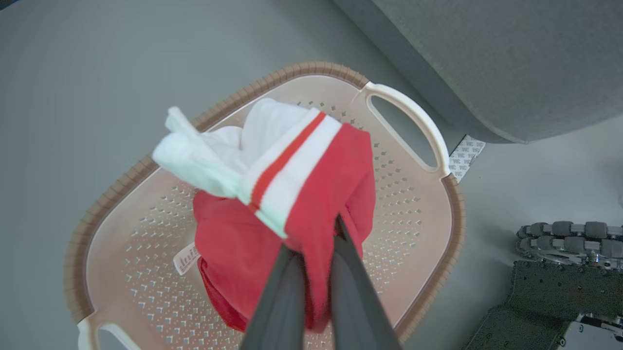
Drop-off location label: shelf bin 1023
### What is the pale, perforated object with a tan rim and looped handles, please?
A laundry basket

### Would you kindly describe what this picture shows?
A gripper is holding a red and white piece of fabric over a light-coloured laundry basket on a grey floor, with a grey upholstered piece of furniture nearby.

### The basket at (409, 214) further away than the grey floor at (98, 73)? Answer in JSON.
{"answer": false}

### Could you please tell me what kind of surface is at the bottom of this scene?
A plain grey floor

### Going by depth from the camera, is the surface at (211, 90) the nearer one relative to the surface at (521, 73)? Answer in JSON.
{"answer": false}

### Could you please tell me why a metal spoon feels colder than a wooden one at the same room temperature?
Metal conducts heat away from your hand faster than wood does.

### camera to the surface at (470, 113) distance pls
In cm, please. Answer in JSON.
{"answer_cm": 28.7}

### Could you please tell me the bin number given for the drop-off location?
1023

